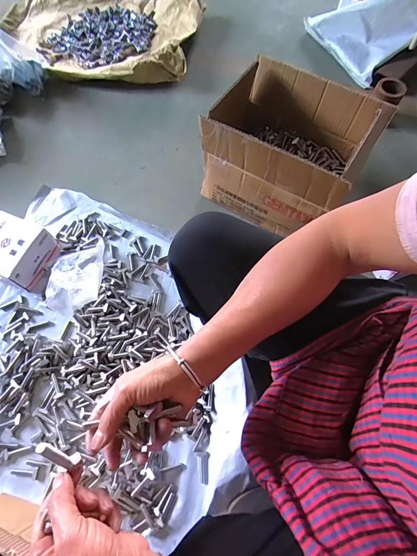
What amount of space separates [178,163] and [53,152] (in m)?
0.364

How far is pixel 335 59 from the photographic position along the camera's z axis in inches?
43.37

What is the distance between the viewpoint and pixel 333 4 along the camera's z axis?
4.400ft

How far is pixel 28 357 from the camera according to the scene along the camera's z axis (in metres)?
0.674

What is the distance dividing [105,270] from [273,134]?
0.549 m

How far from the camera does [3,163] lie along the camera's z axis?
922 millimetres

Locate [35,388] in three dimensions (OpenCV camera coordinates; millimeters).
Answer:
(-379, 242, 668)

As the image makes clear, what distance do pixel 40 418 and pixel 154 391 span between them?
49.0cm

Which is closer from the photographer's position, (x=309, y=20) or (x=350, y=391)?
(x=350, y=391)

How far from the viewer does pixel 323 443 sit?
1.170ft

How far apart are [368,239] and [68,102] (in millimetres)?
1088

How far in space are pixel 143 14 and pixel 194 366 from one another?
1384 millimetres

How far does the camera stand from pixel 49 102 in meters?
0.996

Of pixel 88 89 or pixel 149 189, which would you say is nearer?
pixel 149 189

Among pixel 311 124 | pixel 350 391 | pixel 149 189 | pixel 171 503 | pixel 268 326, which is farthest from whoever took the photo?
pixel 149 189

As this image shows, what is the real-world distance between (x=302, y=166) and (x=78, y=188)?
62.4 centimetres

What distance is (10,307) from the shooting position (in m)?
0.749

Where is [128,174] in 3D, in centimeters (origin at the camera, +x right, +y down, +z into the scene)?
(-22.7, -29.3, 86.4)

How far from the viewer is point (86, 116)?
962mm

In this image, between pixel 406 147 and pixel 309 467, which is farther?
pixel 406 147

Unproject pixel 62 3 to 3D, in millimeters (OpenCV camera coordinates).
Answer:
(-570, -1069, 1186)

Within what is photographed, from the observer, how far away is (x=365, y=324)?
367 mm

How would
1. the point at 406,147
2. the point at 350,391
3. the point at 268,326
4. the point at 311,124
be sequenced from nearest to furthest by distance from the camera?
the point at 268,326, the point at 350,391, the point at 311,124, the point at 406,147
